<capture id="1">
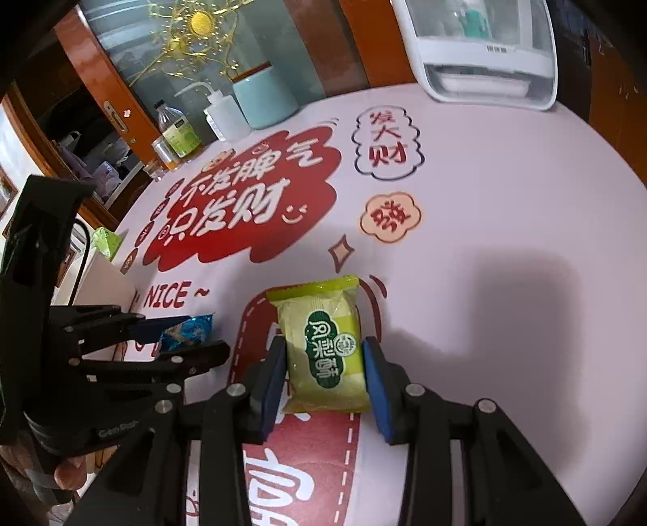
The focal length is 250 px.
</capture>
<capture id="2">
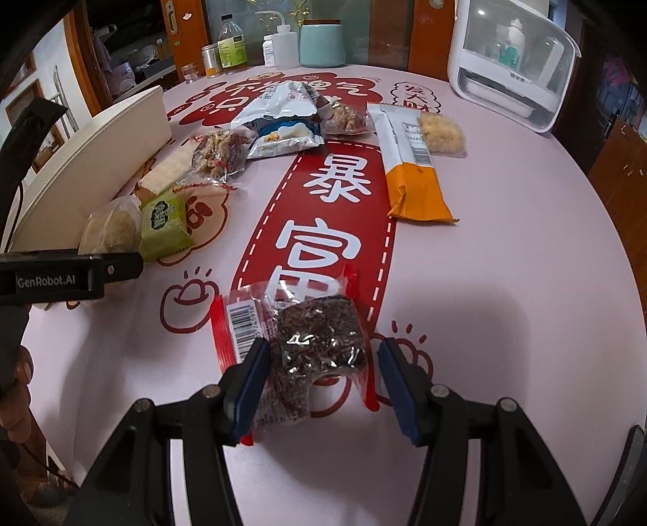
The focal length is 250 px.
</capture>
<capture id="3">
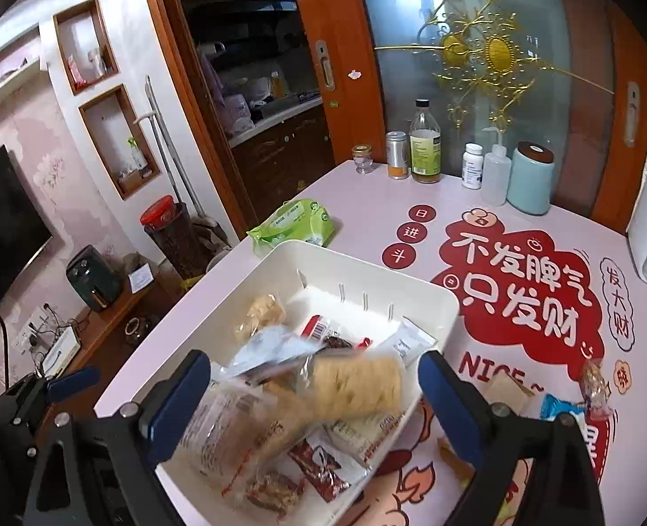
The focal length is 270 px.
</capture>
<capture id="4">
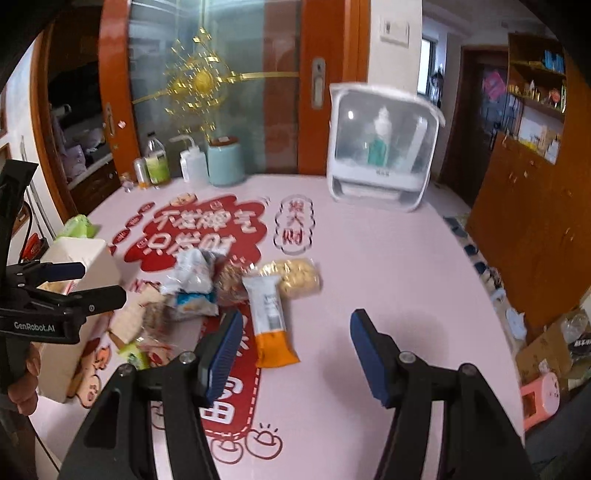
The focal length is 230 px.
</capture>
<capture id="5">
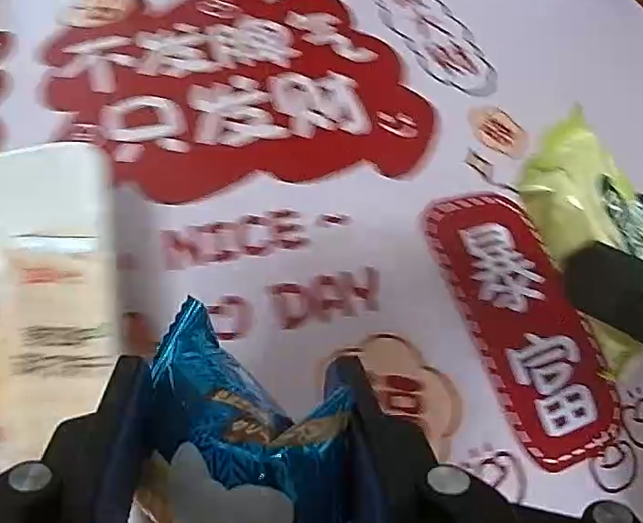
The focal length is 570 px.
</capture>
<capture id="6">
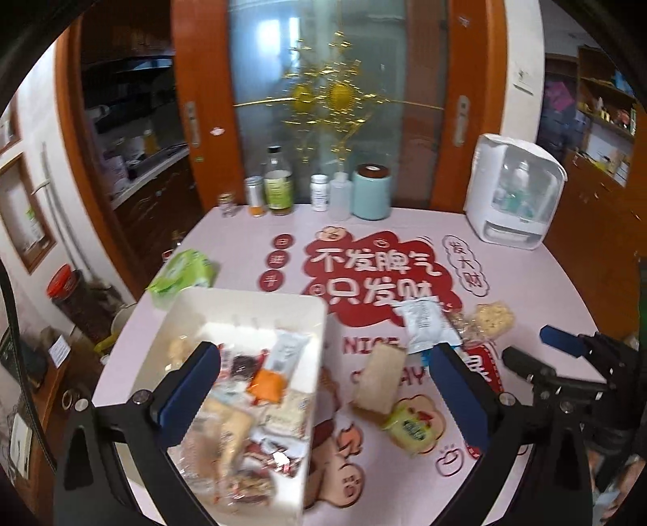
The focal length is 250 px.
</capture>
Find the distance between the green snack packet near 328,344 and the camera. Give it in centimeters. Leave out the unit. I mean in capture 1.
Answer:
11.4
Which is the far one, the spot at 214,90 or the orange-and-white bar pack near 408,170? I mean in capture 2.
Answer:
spot at 214,90
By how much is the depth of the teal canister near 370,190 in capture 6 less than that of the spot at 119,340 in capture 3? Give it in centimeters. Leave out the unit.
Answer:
41.0
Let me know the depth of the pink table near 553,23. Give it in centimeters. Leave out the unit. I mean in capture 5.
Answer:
58.7
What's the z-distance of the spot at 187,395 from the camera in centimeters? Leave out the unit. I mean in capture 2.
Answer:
11.3
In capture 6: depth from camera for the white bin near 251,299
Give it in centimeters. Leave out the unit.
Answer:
36.5
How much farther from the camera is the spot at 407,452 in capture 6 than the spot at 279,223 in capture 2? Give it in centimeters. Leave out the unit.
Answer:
8.2
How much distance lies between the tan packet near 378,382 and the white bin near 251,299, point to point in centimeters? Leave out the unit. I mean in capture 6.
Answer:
22.4
